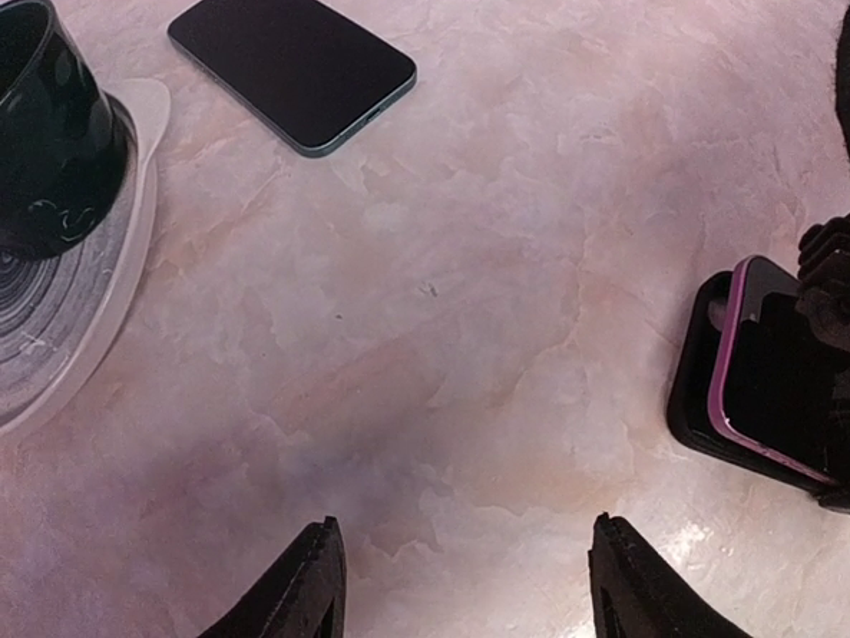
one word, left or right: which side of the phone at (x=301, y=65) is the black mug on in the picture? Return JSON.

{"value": "left"}

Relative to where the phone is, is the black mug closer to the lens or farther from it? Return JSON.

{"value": "closer"}

